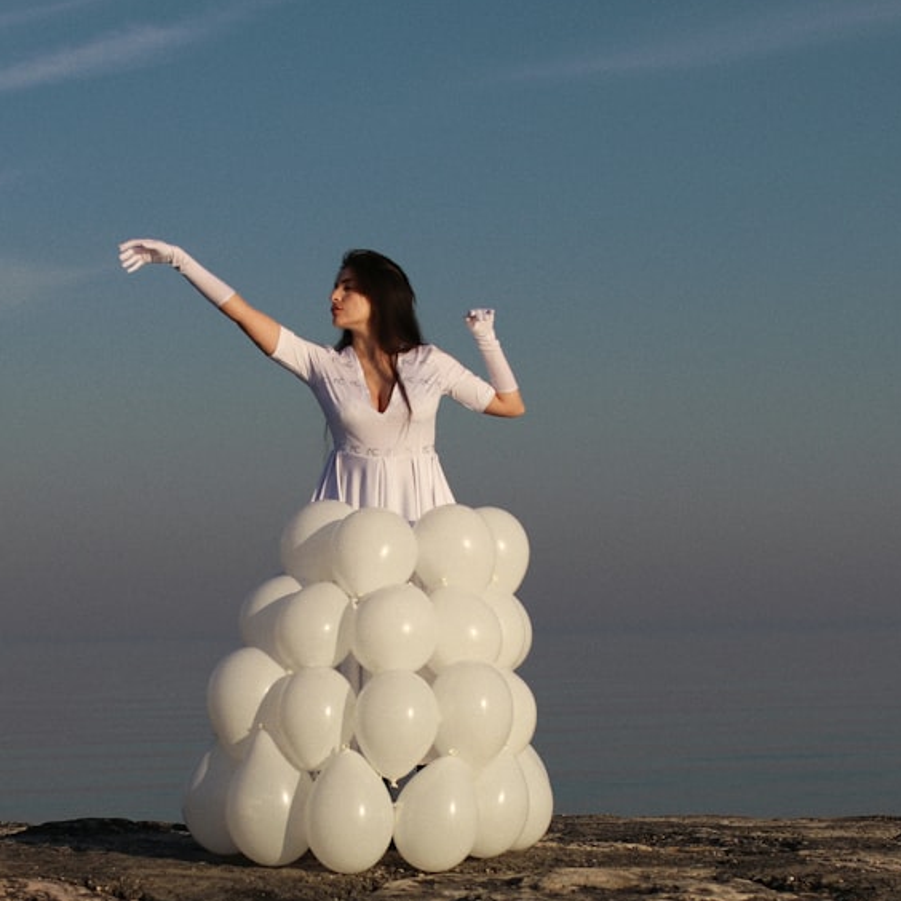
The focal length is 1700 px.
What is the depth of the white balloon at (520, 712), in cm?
680.9
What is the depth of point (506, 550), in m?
7.08
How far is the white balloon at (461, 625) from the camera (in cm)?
660.2
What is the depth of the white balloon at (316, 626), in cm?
637.9
